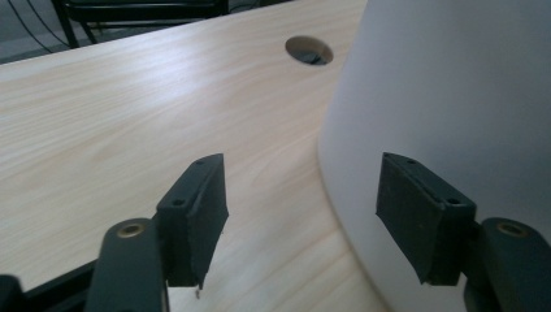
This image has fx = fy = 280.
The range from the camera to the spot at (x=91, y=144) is 0.18 metres.
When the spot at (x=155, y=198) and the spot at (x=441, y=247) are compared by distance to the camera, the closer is the spot at (x=441, y=247).
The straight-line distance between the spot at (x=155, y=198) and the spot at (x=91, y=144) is 0.06 metres.
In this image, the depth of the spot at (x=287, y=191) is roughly 0.18 metres.
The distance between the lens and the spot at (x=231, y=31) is 0.27 metres.
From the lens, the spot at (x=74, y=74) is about 0.21 metres away.
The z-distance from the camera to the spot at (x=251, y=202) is 0.17 metres.
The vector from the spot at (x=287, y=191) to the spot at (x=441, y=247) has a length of 0.12 metres.
